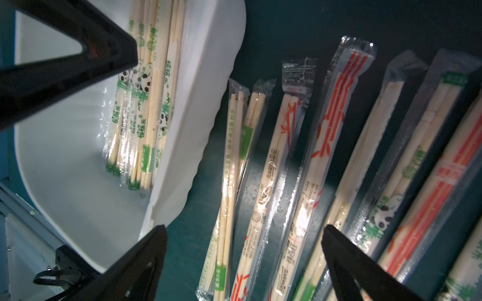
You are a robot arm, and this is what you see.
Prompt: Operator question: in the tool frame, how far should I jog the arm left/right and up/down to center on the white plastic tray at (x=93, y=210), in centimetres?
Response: 14.7 centimeters left, 4.2 centimeters down

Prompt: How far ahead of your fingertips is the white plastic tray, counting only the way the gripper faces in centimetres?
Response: 5.8 centimeters

